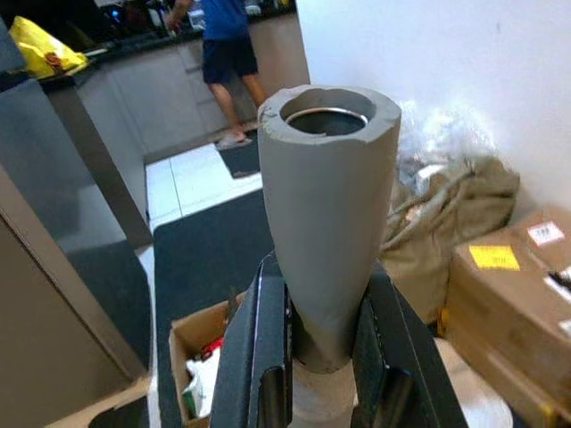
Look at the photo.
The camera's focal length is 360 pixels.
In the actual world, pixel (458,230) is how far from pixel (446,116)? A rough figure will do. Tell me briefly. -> The distance separating pixel (458,230) and pixel (446,116) is roughly 14 in.
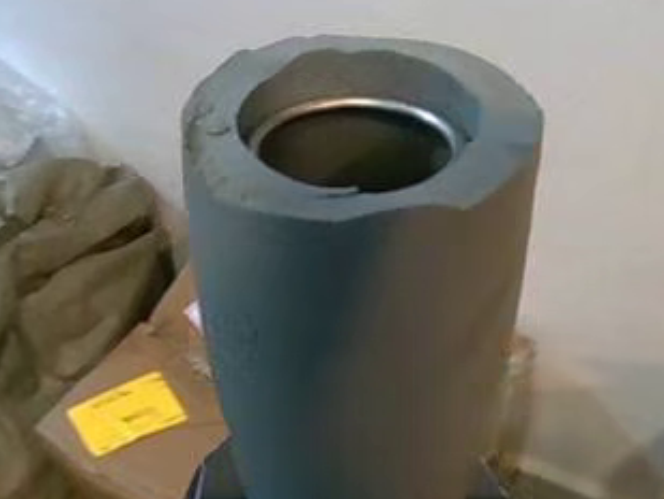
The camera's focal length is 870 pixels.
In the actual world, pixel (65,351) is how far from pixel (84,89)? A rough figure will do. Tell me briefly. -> The distance separating pixel (65,351) and pixel (84,89) is roughly 11 in.
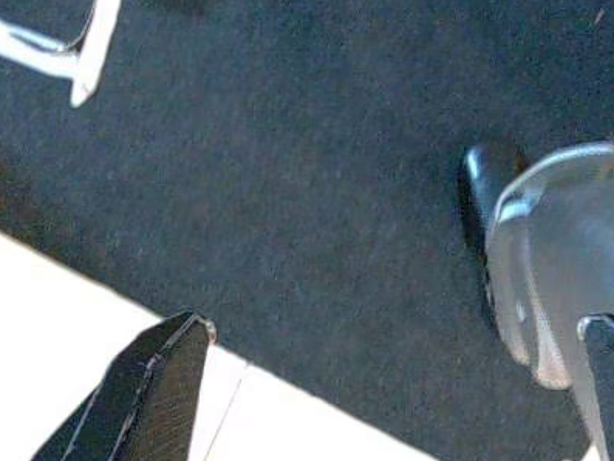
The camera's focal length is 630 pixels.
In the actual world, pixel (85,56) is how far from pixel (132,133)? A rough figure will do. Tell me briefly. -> The distance separating pixel (85,56) and pixel (132,133) is roughly 4 in.
